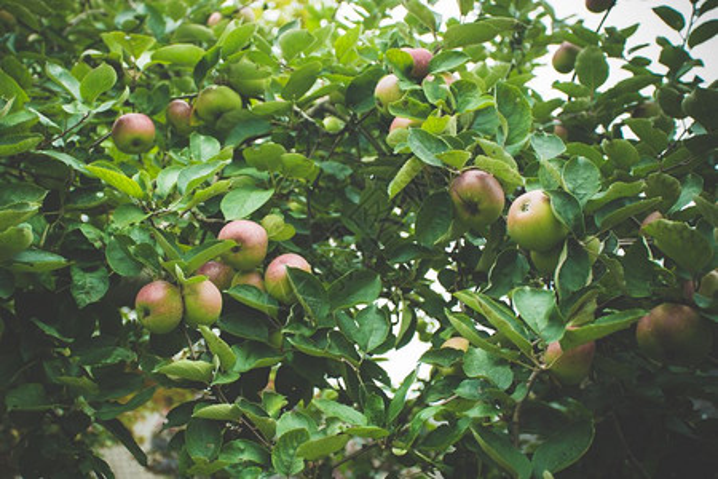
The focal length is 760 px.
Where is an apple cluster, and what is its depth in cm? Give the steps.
Position in the image: (217, 280)
Edge pixels: (139, 318), (297, 254)
Apparent span = sqrt((297 - 139)^2 + (318 - 254)^2) = 170 px
Real span ≈ 18.4 cm
Depth = focal length * real span / apparent span = 760 * 18.4 / 170 = 82.3 cm
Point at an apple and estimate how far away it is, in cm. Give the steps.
Position in the image: (674, 334)
Edge pixels: (635, 329), (712, 342)
Apparent span = sqrt((712 - 635)^2 + (342 - 329)^2) = 78 px
Real span ≈ 7.4 cm
Depth = focal length * real span / apparent span = 760 * 7.4 / 78 = 72.1 cm
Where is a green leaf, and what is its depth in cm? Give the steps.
Position in the image: (682, 243)
Edge pixels: (648, 224), (709, 262)
Apparent span = sqrt((709 - 648)^2 + (262 - 224)^2) = 72 px
Real span ≈ 6.5 cm
Depth = focal length * real span / apparent span = 760 * 6.5 / 72 = 68.6 cm
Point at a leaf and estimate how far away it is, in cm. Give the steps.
Position in the image: (477, 31)
Edge pixels: (444, 40), (516, 21)
Apparent span = sqrt((516 - 444)^2 + (40 - 21)^2) = 74 px
Real span ≈ 9.1 cm
Depth = focal length * real span / apparent span = 760 * 9.1 / 74 = 93.5 cm
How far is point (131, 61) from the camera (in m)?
1.110
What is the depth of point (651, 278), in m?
0.725
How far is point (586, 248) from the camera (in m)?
0.731
